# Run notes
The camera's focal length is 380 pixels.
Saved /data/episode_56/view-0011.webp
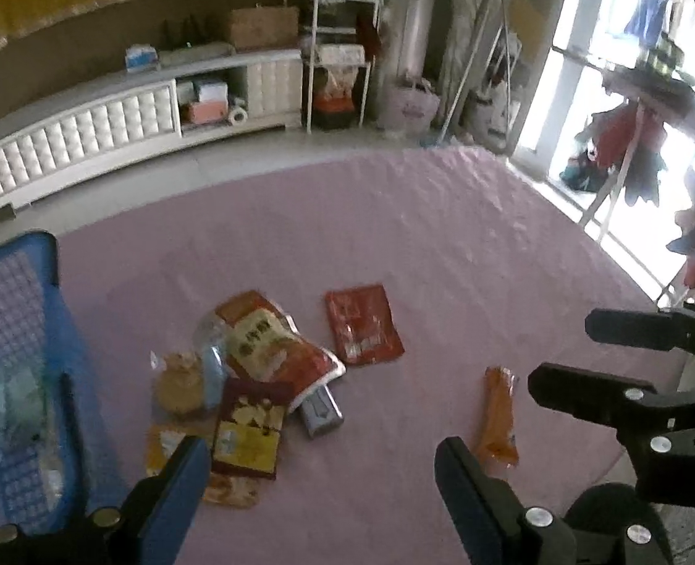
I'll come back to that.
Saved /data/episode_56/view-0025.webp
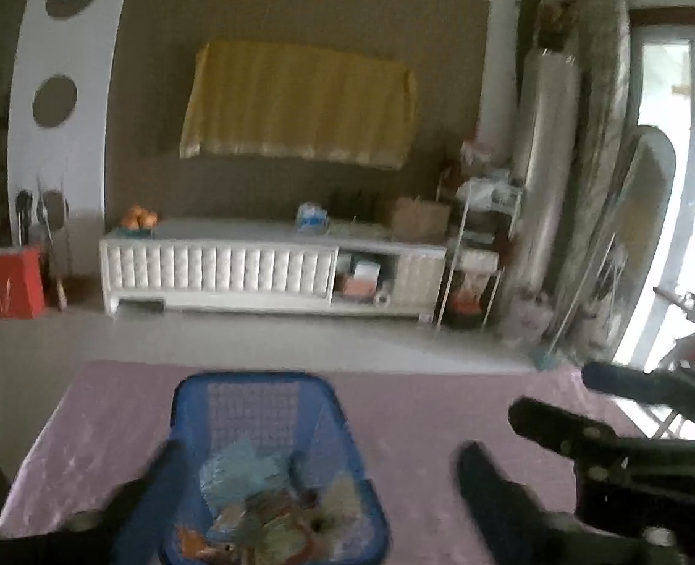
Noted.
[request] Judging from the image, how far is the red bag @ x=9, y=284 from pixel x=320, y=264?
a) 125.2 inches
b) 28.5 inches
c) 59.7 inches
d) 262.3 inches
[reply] c
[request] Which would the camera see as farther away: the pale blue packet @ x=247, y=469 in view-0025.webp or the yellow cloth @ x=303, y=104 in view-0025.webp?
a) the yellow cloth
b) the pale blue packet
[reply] a
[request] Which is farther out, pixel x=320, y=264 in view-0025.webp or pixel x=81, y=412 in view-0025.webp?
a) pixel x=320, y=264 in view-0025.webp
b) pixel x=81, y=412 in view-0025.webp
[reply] a
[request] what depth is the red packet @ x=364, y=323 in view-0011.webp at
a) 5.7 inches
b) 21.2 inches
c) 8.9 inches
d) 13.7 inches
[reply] d
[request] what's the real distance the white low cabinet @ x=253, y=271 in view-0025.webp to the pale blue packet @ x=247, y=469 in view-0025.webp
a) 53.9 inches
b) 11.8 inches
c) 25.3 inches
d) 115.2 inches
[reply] a
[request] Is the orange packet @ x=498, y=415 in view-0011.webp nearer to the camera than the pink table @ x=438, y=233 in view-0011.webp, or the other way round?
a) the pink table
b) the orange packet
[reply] b
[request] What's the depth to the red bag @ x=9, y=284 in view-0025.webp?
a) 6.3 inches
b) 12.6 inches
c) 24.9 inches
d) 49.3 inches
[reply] d
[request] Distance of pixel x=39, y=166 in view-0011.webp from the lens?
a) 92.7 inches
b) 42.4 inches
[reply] b
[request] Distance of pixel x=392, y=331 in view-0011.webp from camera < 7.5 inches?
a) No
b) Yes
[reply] a
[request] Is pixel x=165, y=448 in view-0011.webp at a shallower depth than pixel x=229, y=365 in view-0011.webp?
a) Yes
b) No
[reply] a
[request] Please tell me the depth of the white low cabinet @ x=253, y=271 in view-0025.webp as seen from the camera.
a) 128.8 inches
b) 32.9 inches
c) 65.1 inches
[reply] c
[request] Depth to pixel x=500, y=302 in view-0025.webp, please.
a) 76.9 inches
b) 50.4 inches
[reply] a
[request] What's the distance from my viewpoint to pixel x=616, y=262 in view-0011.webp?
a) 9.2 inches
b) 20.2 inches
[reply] b
